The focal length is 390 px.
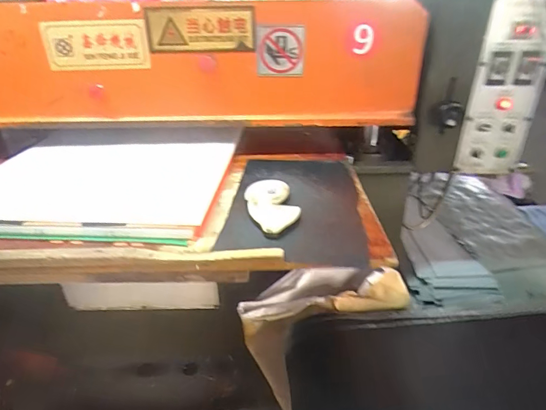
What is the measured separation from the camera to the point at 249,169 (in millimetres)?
1094

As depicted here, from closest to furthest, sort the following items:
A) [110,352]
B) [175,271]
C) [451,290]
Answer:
[175,271] < [451,290] < [110,352]

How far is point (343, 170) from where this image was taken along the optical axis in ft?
3.453

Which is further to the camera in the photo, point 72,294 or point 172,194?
point 72,294

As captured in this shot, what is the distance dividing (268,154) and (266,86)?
202 mm

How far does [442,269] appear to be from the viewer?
1408mm

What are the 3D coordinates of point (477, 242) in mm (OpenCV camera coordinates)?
(798, 145, 1527)

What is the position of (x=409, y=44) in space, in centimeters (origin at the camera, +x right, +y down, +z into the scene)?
(36.6, -43.0, 105.3)

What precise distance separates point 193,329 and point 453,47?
4.459 feet

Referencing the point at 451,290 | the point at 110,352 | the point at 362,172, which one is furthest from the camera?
the point at 110,352

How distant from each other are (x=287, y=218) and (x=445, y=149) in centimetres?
59.2

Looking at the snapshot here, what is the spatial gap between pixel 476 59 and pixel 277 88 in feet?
1.766

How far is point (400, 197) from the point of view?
1284 millimetres

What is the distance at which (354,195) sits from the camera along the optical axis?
92.6cm

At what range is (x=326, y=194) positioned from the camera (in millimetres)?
938

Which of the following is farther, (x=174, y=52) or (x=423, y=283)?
(x=423, y=283)

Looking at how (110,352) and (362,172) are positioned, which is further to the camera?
(110,352)

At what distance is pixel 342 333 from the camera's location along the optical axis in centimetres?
100.1

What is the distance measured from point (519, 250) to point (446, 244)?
0.251m

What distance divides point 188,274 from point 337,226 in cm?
31.7

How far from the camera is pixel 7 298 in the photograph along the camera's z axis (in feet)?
4.838

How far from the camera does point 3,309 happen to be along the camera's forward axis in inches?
58.02

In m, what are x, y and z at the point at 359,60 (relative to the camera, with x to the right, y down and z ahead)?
(0.241, -0.401, 1.091)
